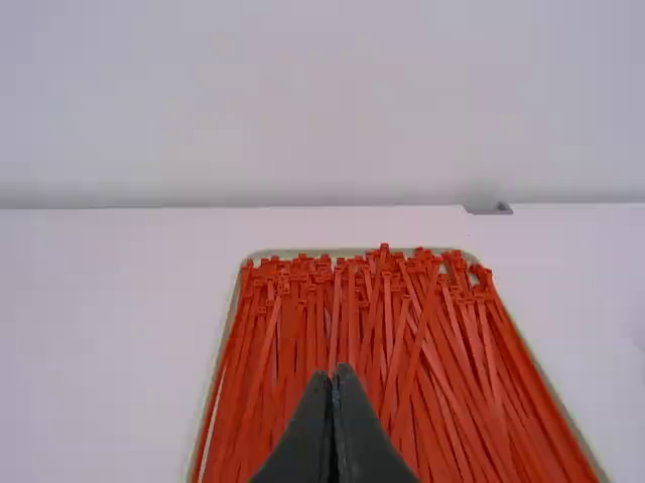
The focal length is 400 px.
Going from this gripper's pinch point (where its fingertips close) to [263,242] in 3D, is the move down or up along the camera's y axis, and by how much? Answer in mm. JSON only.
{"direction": "up", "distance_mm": 39}

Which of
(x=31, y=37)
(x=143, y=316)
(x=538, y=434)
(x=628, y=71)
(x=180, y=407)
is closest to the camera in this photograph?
(x=538, y=434)

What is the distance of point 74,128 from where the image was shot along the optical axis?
511mm

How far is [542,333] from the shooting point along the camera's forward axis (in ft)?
1.179

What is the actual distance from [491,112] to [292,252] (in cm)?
33.2

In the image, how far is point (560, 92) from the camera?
0.522 metres

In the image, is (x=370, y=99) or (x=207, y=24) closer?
(x=207, y=24)

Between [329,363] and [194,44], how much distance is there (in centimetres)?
40.7

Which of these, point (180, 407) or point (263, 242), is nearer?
point (180, 407)

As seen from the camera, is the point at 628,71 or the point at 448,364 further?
the point at 628,71

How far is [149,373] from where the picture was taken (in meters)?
0.315

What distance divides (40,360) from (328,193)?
0.389 metres

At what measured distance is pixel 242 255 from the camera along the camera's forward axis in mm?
458

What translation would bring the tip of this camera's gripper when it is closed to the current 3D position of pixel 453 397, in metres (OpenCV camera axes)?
(0.087, 0.075, 0.186)

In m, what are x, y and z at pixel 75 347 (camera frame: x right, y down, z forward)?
(-0.222, 0.089, 0.337)

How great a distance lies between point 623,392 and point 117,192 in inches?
24.63

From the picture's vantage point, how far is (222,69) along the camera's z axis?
19.15 inches

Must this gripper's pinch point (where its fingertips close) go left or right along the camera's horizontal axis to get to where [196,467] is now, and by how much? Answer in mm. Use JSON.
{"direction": "left", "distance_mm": 86}

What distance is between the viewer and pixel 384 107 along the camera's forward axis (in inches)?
20.51

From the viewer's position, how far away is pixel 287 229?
0.508 meters

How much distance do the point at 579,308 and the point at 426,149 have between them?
282 mm

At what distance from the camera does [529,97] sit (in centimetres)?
52.3

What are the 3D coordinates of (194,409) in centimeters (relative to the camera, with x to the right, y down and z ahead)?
(-10.0, 12.0, 28.6)

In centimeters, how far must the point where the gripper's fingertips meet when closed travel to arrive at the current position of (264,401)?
20.9

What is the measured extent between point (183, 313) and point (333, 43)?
359mm

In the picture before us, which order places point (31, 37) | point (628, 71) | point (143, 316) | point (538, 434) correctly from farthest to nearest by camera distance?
point (628, 71) → point (31, 37) → point (143, 316) → point (538, 434)

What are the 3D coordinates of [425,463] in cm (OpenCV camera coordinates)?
(5.9, 13.6, 24.3)
